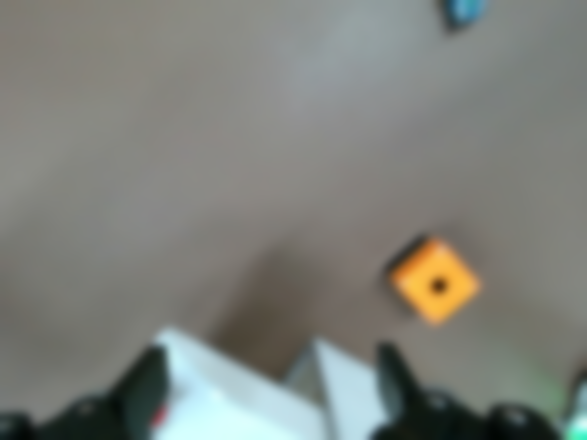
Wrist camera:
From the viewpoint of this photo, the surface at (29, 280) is 471 mm away.
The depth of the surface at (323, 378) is 408 mm.
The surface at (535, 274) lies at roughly 505 mm from the camera.
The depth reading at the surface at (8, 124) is 430 mm.
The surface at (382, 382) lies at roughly 138 mm from the camera.
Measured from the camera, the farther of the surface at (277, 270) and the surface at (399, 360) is the surface at (277, 270).
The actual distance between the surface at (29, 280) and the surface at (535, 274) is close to 701 mm.
